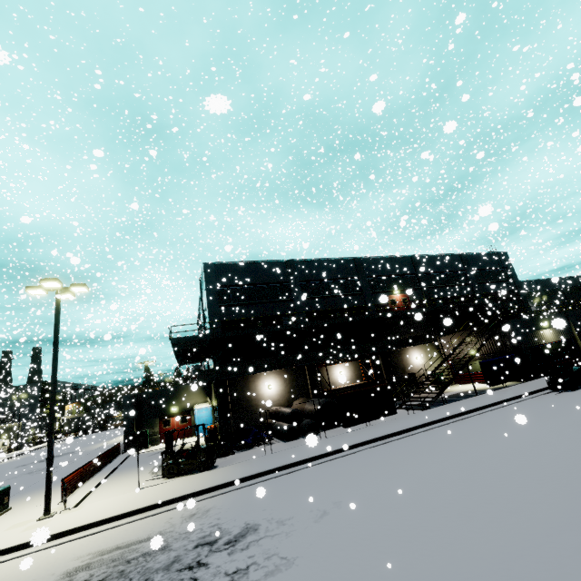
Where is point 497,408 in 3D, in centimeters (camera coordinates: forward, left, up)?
(1692, -1203, -685)

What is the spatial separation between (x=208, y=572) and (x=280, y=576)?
185 cm

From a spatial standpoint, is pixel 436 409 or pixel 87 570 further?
pixel 436 409

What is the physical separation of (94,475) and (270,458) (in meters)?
12.6

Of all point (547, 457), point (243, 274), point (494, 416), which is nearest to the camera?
point (547, 457)

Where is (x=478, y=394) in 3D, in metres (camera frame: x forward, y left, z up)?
(22.17, -14.38, -7.93)

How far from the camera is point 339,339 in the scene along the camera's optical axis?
28.4 metres

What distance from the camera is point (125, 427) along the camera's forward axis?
27.2 meters

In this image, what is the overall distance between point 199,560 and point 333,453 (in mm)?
7834

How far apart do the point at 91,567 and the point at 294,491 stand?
6.05m

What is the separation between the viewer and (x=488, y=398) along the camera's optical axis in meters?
18.9

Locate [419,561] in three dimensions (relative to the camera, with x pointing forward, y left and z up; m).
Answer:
(5.66, -2.52, -5.28)

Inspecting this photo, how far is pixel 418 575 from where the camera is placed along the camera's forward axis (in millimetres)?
5309

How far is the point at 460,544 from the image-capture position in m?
5.93

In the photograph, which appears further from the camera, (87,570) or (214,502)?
(214,502)

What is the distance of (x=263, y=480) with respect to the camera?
12.0 metres

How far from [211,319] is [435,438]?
60.2 feet

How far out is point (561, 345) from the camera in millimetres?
26375

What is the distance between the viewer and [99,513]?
11.1m

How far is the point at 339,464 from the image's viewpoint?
12367 mm

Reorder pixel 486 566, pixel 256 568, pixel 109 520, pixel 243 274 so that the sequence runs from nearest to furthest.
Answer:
pixel 486 566, pixel 256 568, pixel 109 520, pixel 243 274

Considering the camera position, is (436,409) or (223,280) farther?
(436,409)

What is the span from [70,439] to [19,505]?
16.2 m
